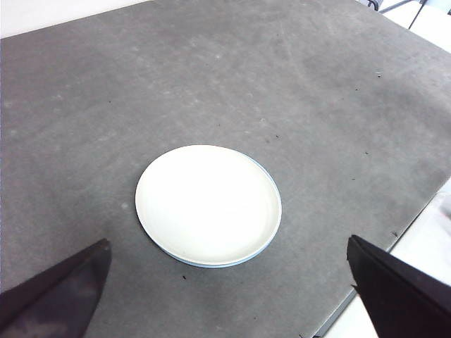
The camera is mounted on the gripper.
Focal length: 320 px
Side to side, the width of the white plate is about 21.0 cm.
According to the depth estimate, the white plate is 47.7 cm from the camera.
